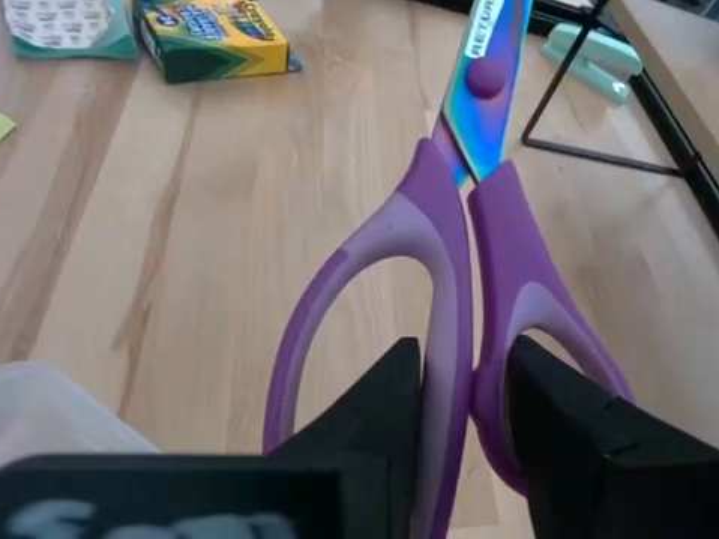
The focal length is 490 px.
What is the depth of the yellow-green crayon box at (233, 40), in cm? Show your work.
Actual size ≈ 10.6 cm
Endpoints: (143, 40), (287, 40)
Size in the image = 287 - 143 = 144 px
Depth = focal length · actual size / size in the image = 490 · 10.6 / 144 = 36.1 cm
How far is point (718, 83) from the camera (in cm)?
31.4
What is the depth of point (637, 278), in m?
0.401
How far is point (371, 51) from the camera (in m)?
0.475
